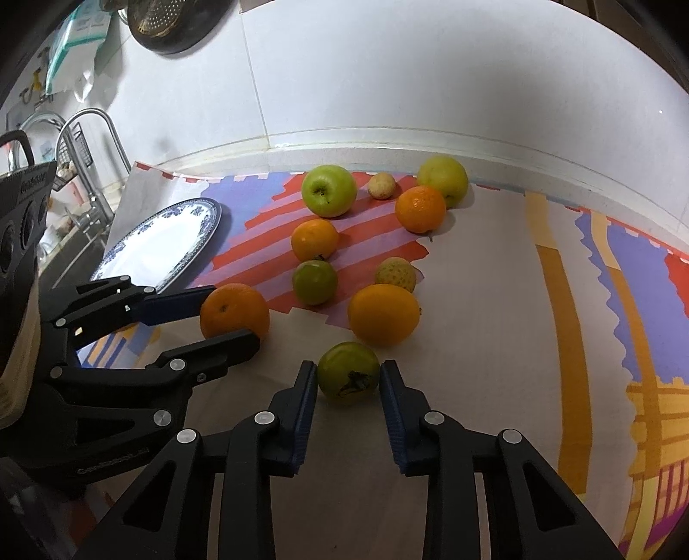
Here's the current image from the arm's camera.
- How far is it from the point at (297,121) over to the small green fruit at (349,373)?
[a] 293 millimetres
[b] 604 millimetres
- a
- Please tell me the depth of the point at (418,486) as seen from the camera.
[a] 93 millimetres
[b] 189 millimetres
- a
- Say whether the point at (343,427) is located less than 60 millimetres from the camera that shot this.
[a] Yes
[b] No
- b
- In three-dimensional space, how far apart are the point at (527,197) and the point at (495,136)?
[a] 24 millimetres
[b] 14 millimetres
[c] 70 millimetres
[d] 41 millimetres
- c
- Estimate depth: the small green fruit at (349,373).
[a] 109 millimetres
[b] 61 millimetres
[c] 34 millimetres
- a
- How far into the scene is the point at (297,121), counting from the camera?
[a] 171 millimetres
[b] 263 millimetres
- b
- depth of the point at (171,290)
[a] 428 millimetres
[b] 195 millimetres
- b
